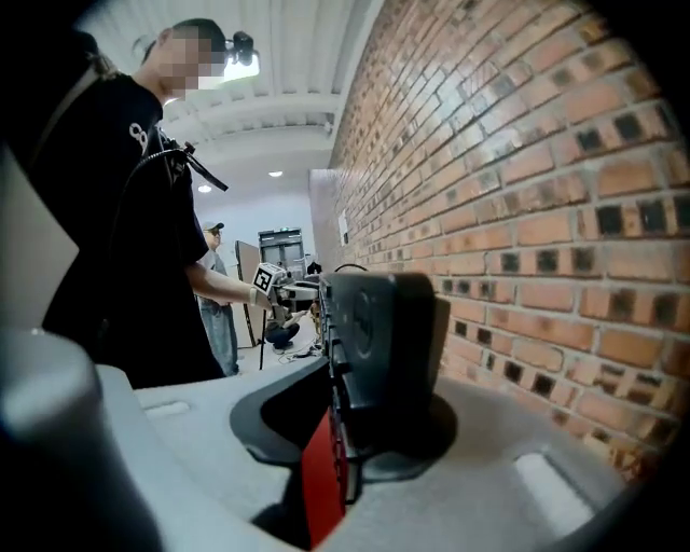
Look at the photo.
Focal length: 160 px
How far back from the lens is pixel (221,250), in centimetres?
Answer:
230.8cm
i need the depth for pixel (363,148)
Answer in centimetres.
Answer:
84.6cm
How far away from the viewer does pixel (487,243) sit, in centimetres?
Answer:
30.0cm
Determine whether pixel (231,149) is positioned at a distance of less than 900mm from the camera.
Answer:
No
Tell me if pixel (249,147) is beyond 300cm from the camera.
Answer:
No
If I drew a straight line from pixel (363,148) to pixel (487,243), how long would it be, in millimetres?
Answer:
916mm
